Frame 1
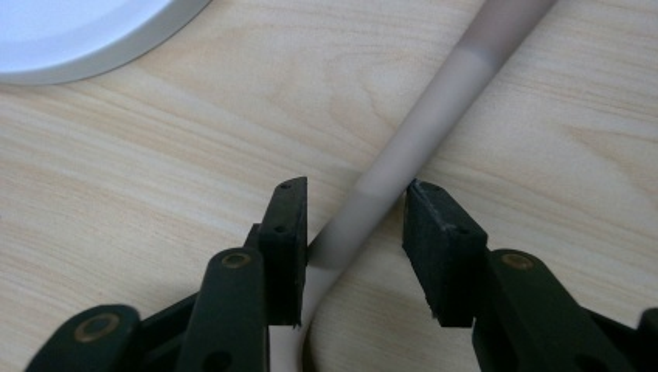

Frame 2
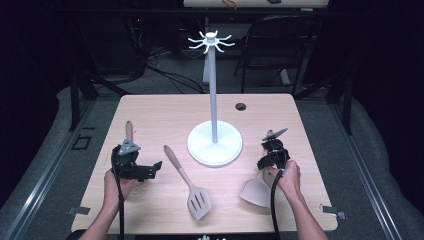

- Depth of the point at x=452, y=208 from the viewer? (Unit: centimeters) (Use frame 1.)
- 7.8 cm
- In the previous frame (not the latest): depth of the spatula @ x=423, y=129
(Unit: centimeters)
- 8.9 cm
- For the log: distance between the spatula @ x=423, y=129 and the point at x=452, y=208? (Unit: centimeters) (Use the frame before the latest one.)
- 2.3 cm
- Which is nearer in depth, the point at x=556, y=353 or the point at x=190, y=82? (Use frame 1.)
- the point at x=556, y=353
